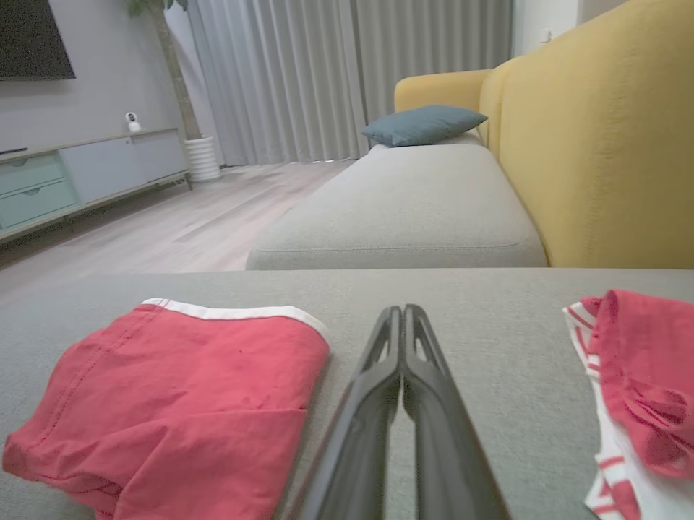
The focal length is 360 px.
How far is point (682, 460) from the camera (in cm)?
16.3
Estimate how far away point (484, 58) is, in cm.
320.8
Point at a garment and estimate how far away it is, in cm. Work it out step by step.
Position in the image: (189, 391)
Edge pixels: (39, 404), (305, 419)
Apparent size = sqrt((305 - 39)^2 + (419 - 404)^2) = 266 px
Actual size: about 14.8 cm
Depth = focal length * actual size / apparent size = 360 * 14.8 / 266 = 20.0 cm
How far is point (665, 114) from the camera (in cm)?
41.4
